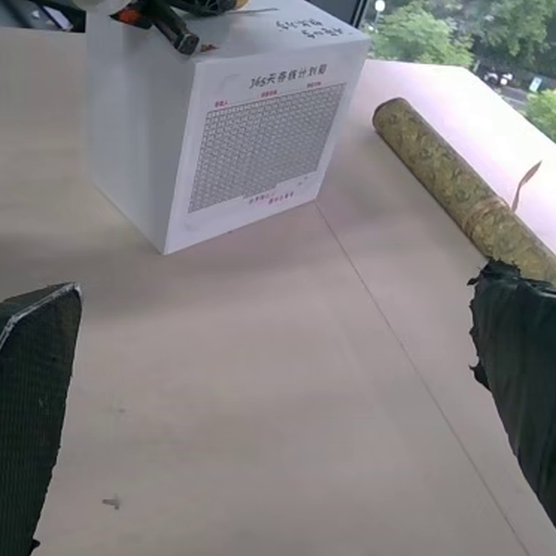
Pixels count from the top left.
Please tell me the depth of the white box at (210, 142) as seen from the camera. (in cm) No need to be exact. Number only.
37
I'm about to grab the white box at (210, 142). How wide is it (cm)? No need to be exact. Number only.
20
